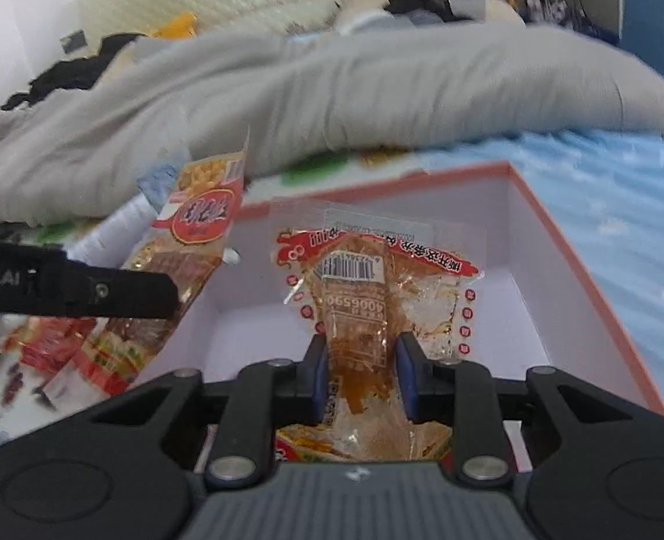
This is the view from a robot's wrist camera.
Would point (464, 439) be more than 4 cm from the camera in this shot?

Yes.

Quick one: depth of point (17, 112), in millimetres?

918 mm.

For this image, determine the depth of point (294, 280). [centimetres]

16.1 cm.

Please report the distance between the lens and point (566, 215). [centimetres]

43.0 cm.

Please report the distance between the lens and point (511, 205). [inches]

13.5 in.

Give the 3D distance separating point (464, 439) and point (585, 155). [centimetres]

57.3 cm.

